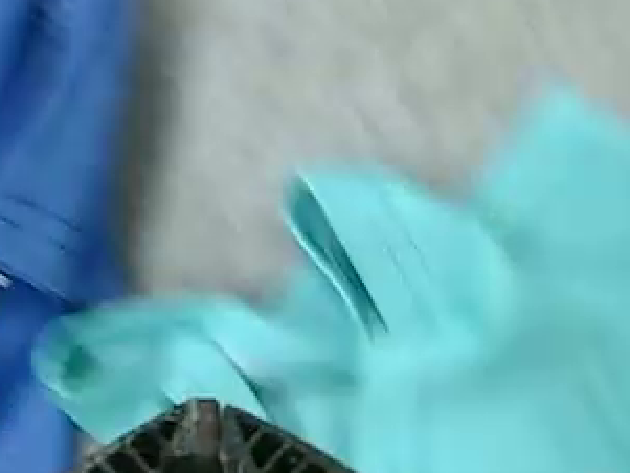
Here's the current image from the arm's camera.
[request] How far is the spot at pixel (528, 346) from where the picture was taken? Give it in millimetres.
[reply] I'd say 281 millimetres.
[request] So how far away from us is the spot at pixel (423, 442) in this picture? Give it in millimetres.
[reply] Around 275 millimetres.
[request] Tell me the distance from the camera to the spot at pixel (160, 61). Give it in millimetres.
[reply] Maybe 290 millimetres.
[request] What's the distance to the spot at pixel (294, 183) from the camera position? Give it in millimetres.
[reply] 286 millimetres.
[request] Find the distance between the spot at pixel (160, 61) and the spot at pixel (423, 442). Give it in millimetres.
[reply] approx 138 millimetres
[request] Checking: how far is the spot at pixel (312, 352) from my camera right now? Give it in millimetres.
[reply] It's 278 millimetres away.
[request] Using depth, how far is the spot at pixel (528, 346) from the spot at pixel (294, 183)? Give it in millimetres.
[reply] Looks like 84 millimetres.
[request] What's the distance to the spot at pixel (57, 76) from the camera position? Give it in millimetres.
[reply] I'd estimate 265 millimetres.
